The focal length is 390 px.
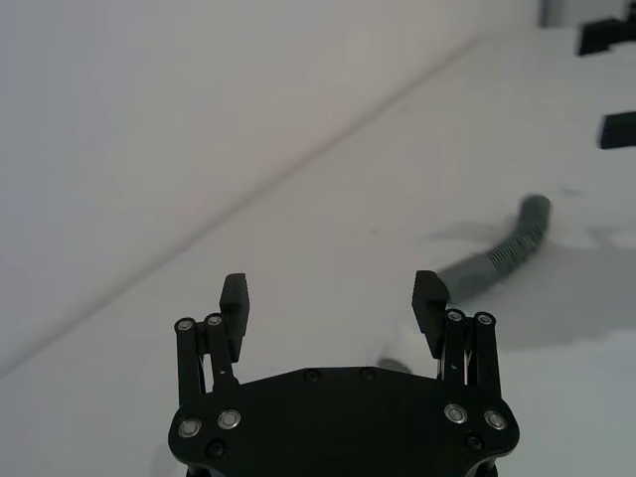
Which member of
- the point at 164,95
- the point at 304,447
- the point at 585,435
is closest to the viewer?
the point at 304,447

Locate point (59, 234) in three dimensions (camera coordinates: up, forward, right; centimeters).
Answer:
(0.5, 31.1, -20.7)

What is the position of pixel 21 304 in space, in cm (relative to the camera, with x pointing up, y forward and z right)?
(-5.2, 31.3, -23.9)

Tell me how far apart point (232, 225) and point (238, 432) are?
357mm

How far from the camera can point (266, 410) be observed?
0.10 meters

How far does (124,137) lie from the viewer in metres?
0.32

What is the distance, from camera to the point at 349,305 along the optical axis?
1.066 feet

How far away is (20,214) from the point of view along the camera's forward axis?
0.28 metres

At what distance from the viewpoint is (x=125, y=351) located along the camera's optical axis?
32.4 centimetres

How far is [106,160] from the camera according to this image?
1.029 feet

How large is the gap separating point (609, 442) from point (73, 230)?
39.8 centimetres

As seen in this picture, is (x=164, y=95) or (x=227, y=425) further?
(x=164, y=95)

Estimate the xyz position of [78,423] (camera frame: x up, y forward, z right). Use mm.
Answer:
(-131, 276, -170)

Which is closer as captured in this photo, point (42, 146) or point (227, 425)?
point (227, 425)

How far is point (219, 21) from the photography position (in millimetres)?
338

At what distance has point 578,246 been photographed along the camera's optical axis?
13.73 inches

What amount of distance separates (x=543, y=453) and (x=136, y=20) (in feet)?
1.30

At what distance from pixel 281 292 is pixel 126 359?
0.14 metres

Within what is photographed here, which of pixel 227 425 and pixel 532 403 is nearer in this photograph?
pixel 227 425

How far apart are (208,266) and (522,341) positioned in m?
0.29

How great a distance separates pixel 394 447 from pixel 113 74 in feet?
1.04

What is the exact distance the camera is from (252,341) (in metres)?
0.31

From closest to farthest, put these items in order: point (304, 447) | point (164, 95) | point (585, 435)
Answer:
point (304, 447)
point (585, 435)
point (164, 95)
